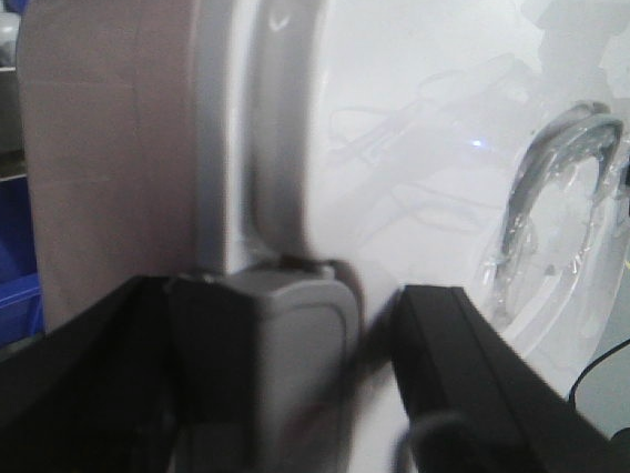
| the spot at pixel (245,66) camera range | 84 mm |
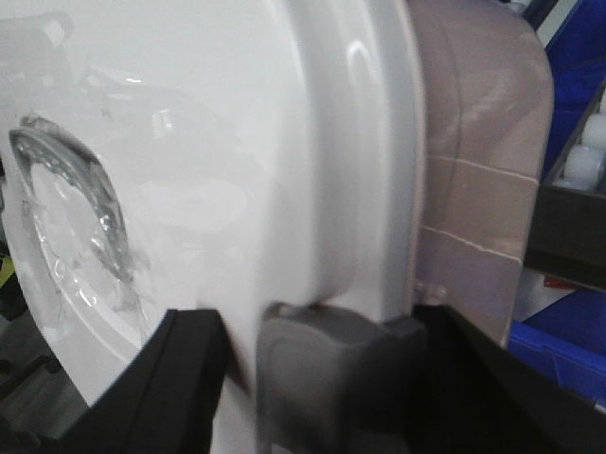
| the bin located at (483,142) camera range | 104 mm |
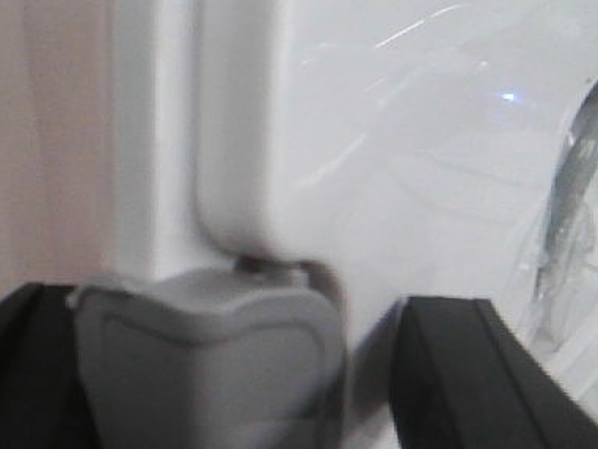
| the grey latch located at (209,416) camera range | 90 mm |
